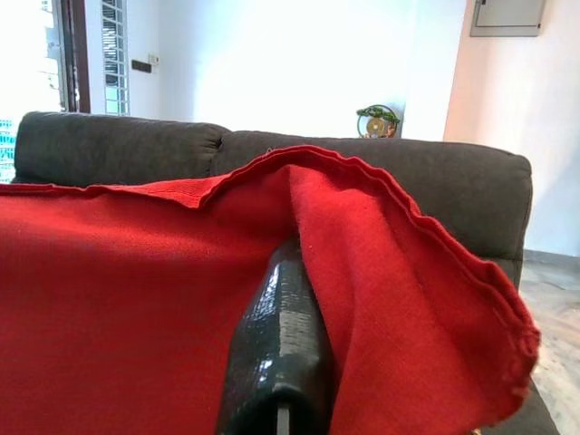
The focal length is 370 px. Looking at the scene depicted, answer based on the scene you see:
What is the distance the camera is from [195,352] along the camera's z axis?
0.091m

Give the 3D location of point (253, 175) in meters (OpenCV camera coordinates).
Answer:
(-0.010, -0.010, 0.097)

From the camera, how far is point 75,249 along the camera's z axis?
0.103 meters

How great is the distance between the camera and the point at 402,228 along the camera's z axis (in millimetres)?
73

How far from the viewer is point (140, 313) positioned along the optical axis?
3.85 inches

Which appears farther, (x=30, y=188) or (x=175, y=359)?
(x=30, y=188)

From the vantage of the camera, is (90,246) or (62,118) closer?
(90,246)

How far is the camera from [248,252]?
99 mm

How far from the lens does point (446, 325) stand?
6.3cm

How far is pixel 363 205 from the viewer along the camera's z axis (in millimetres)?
77

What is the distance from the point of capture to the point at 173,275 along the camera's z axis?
0.098m

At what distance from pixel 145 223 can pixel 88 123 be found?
102.7 centimetres

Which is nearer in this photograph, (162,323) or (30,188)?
(162,323)

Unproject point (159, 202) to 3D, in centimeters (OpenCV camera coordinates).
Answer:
(-3.8, -0.3, 10.6)

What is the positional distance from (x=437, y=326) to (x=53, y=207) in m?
0.112

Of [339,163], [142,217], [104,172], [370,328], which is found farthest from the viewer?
[104,172]

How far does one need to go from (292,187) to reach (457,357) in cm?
5.2

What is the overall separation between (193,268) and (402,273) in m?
0.056

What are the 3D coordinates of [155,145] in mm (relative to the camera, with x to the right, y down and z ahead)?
(-333, -165, 904)

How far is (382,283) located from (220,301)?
0.158 ft

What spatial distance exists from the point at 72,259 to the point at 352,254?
0.080 metres

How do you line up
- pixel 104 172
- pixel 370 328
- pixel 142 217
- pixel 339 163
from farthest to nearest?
pixel 104 172 → pixel 142 217 → pixel 339 163 → pixel 370 328

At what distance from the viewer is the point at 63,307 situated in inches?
3.97
